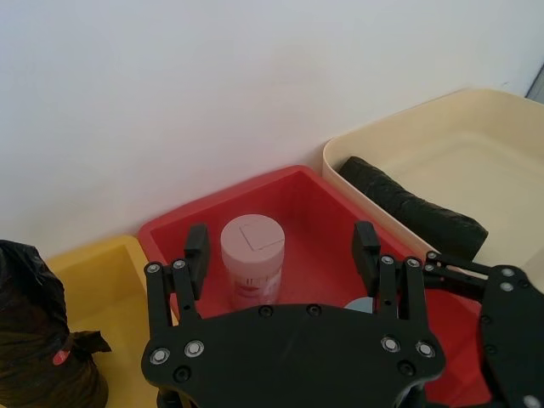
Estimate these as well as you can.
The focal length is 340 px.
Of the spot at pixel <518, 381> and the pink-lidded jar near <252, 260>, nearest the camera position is the spot at pixel <518, 381>.
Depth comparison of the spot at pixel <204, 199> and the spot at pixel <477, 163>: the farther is the spot at pixel <477, 163>.
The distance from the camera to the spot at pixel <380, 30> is 13.7 inches.
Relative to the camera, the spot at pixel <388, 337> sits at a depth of 4.1 inches.
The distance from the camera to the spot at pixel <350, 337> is 4.1 inches.
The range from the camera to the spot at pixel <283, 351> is 4.0 inches.
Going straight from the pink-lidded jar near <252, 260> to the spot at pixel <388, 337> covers 5.8 inches.
